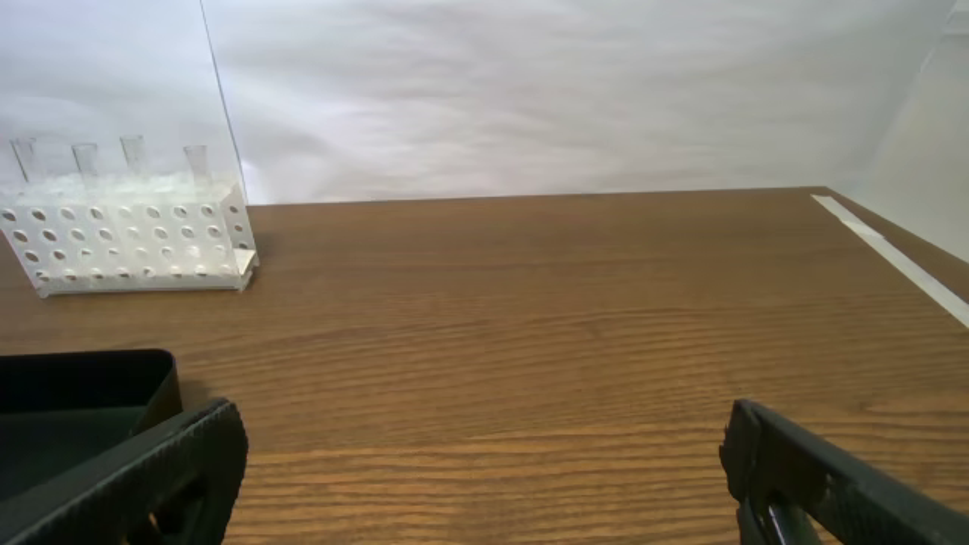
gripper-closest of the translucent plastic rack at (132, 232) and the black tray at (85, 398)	the black tray
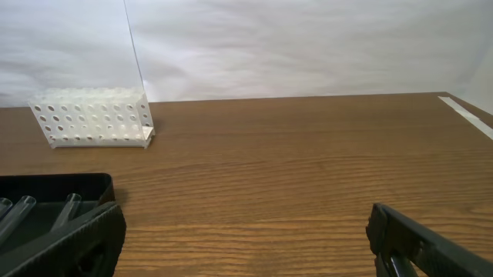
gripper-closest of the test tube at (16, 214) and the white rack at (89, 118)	the test tube
